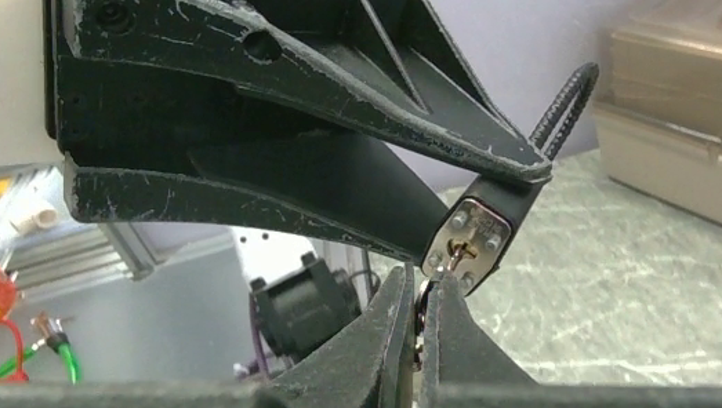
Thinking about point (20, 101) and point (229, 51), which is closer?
point (229, 51)

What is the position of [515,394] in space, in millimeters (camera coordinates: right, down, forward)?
(9, 11, 32)

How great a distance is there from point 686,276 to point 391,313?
58.6cm

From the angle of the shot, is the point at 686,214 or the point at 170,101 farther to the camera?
the point at 686,214

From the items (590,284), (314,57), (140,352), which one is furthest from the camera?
(140,352)

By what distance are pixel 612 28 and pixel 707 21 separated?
0.321 feet

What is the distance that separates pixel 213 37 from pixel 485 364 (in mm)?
109

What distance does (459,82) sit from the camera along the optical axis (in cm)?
18.2

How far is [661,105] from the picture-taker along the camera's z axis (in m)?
0.62

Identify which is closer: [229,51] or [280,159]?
[229,51]

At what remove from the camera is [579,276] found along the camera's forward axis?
630 millimetres

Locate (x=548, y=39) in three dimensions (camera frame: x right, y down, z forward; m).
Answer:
(0.242, -0.212, 0.744)

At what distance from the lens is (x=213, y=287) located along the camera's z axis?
0.79m

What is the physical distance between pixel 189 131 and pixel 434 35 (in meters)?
0.08

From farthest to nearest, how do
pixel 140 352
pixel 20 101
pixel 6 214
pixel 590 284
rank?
1. pixel 6 214
2. pixel 140 352
3. pixel 590 284
4. pixel 20 101

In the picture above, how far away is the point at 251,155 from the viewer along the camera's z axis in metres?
0.20

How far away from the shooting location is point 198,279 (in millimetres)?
811

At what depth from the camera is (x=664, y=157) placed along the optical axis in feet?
2.08

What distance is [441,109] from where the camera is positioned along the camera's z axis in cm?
16.8

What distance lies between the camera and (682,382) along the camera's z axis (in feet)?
1.63

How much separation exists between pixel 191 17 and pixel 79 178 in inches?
2.22

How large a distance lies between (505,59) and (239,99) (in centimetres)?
62.6

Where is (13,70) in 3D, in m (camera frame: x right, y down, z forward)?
(-0.090, -0.035, 0.172)
